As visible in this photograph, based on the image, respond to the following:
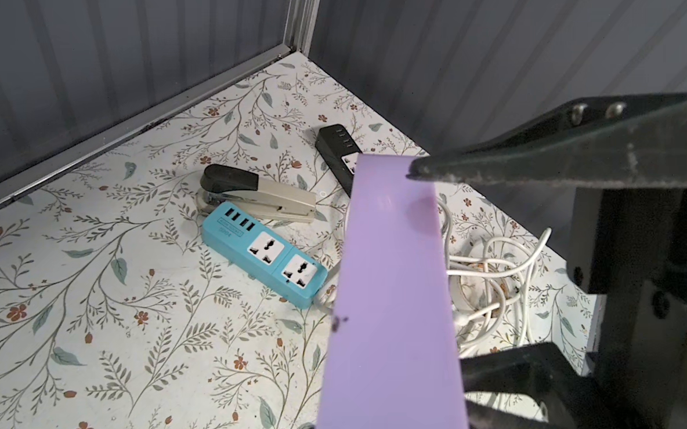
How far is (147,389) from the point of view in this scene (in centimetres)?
40.9

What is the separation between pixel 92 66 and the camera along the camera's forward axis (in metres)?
0.510

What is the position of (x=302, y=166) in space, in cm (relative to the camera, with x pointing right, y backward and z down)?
(-6.0, -62.2, -7.0)

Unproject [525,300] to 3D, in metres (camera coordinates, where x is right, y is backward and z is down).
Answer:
(0.286, -0.577, 0.126)

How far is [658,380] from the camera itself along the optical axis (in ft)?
0.346

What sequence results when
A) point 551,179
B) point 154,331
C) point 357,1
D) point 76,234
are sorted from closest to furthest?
point 551,179 → point 154,331 → point 76,234 → point 357,1

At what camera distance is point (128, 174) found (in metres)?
0.534

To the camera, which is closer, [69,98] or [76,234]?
[76,234]

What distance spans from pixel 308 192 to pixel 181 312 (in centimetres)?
20.9

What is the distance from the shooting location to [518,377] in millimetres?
157

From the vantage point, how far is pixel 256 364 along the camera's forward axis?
0.446 metres

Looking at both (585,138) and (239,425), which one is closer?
(585,138)

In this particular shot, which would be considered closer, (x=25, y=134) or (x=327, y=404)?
(x=327, y=404)

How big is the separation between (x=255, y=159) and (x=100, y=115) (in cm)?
19.9

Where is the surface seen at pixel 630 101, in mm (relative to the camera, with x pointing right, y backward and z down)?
(84, -106, -31)

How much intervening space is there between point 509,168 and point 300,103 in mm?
626

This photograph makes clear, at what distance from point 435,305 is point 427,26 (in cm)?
63.6

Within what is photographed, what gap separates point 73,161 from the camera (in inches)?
20.95

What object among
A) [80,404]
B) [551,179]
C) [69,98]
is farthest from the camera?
[69,98]

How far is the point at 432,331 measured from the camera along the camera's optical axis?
0.293 ft

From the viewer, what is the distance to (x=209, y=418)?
0.407 metres

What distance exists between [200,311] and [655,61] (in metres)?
0.645
